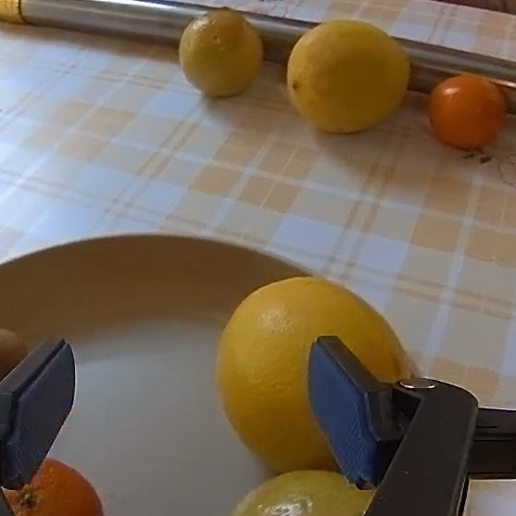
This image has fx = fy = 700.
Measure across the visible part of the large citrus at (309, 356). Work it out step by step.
Physical size ≈ 5.3 cm
Edge pixels: (241, 441), (359, 297)
Size in the image = sqrt((359 - 241)^2 + (441 - 297)^2) = 186 px
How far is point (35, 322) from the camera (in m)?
0.253
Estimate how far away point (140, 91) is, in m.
0.400
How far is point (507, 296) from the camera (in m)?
0.253
